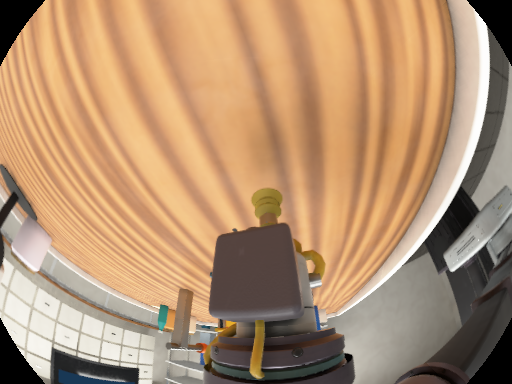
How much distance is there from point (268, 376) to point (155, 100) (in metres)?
0.18

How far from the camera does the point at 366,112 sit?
0.12 m

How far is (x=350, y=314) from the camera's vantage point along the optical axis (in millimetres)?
3017

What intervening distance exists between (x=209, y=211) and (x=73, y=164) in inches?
8.63

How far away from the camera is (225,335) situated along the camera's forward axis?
0.06 metres

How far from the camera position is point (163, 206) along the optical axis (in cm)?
19.6

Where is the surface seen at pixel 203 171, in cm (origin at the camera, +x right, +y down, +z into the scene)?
(-5.2, -2.0, 16.3)

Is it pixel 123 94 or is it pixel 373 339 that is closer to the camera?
pixel 123 94

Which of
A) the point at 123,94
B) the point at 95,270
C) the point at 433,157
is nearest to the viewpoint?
the point at 123,94

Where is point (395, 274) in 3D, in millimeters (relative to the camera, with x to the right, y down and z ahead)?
(3782, 2237, 3185)

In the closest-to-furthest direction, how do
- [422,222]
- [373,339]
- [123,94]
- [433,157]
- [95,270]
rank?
[123,94], [433,157], [422,222], [95,270], [373,339]

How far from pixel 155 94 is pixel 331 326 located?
480.4 cm

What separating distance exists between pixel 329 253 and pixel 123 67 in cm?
39.3

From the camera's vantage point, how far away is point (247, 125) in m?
0.13

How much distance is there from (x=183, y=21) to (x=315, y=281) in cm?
18.7

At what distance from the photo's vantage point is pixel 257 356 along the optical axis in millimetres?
36

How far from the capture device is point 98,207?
0.20 meters

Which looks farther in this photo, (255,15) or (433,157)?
(433,157)

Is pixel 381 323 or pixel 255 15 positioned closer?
pixel 255 15

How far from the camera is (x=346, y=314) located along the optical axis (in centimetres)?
306.0

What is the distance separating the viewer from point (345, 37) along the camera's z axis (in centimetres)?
7.9

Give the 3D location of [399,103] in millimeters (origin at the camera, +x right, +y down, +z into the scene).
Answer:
(138, -85, 109)

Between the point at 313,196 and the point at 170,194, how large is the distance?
0.17 metres
